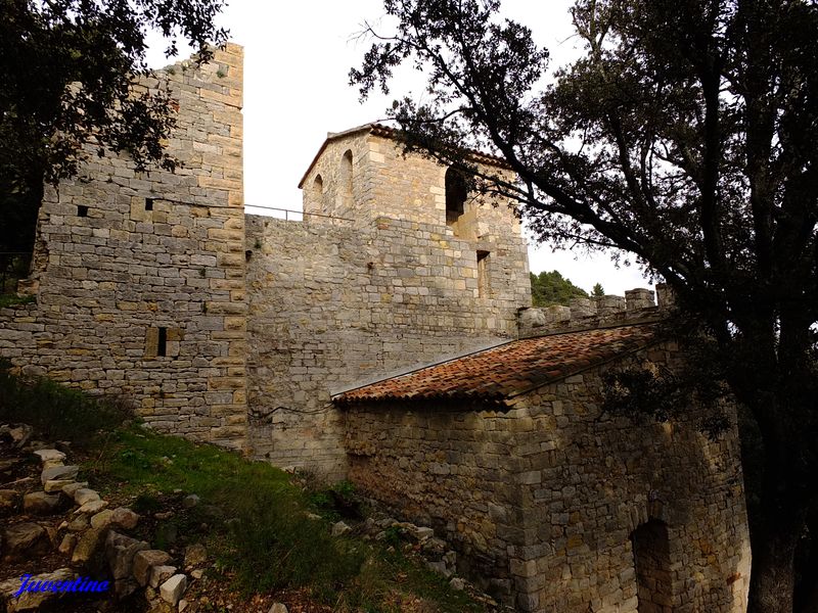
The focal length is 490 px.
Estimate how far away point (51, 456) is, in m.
5.410
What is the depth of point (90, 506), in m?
4.543
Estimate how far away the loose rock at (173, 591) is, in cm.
379.8
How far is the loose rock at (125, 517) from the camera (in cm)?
447.7
